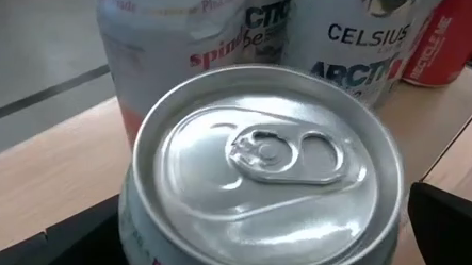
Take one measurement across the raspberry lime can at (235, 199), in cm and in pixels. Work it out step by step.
Physical span ~ 6.3 cm
Edges: (119, 199), (402, 199)
Span in pixels = 402 - 119 = 283 px
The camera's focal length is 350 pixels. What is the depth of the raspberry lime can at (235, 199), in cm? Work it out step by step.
Depth = focal length * physical span / span in pixels = 350 * 6.3 / 283 = 7.8 cm
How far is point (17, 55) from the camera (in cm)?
186.8
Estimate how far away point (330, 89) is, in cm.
9.2
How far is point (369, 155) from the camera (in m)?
0.08
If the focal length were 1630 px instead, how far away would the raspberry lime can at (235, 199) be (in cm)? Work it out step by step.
Depth = focal length * physical span / span in pixels = 1630 * 6.3 / 283 = 36.3 cm
